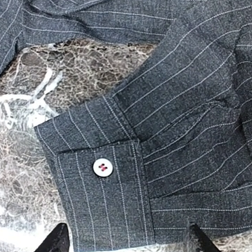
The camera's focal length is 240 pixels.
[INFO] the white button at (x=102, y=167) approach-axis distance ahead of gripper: 4.8 centimeters.
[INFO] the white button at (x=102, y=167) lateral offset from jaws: Left by 1.4 centimeters.
